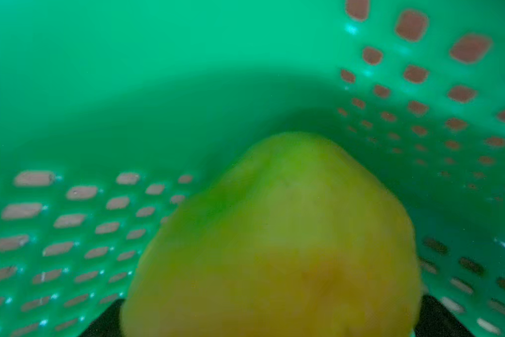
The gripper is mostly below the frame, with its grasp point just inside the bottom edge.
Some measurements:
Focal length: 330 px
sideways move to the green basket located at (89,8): left 2.9 centimeters
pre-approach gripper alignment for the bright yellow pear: left 0.1 centimeters, up 2.5 centimeters
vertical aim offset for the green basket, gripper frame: up 8.0 centimeters
